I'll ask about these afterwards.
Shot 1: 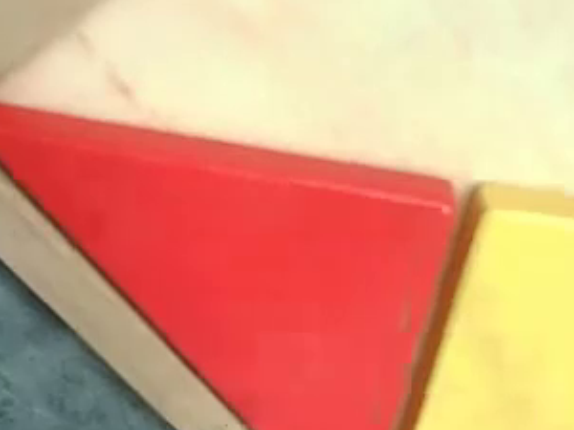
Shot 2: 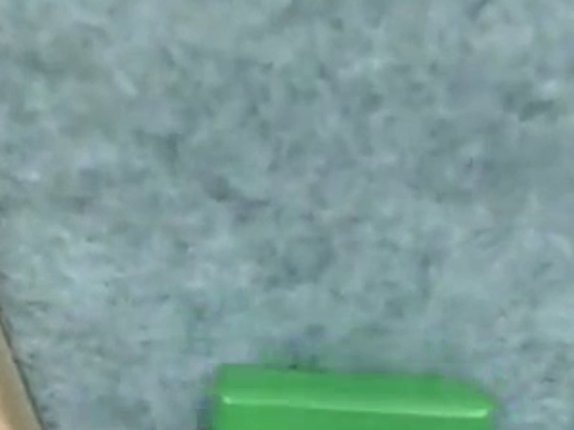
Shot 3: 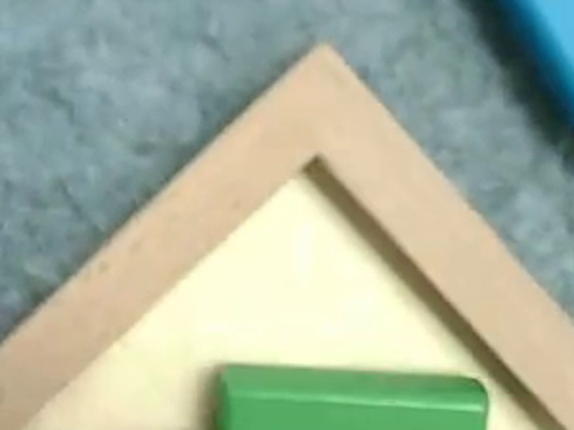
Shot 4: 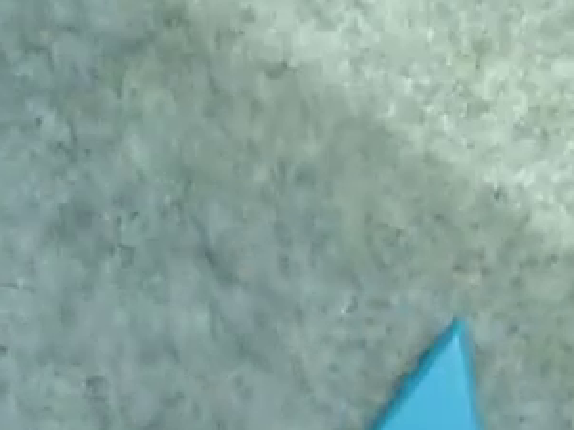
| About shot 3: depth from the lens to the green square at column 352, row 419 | 109 millimetres |
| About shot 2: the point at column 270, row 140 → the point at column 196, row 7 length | 17 millimetres |
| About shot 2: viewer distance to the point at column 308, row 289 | 111 millimetres |
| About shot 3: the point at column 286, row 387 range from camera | 109 millimetres |
